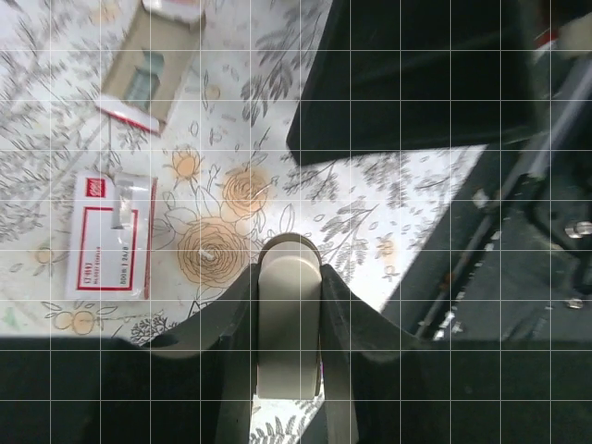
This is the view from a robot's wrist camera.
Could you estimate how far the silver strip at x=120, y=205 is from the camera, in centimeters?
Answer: about 18.8 centimetres
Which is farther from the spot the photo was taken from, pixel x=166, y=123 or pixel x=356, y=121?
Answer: pixel x=166, y=123
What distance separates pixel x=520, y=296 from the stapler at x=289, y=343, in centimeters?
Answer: about 20.6 centimetres
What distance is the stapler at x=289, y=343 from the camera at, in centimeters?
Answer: about 12.1 centimetres
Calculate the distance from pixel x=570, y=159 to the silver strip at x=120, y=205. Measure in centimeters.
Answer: about 30.7 centimetres
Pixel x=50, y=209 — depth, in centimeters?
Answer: about 19.5 centimetres
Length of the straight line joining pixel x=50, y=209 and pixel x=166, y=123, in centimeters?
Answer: about 7.9 centimetres
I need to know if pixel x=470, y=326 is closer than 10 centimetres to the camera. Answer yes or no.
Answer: no
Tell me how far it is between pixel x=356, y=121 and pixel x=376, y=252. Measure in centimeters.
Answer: about 13.3 centimetres
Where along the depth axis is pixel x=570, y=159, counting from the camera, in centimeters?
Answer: about 26.3 centimetres
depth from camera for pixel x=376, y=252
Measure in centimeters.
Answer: about 23.4 centimetres
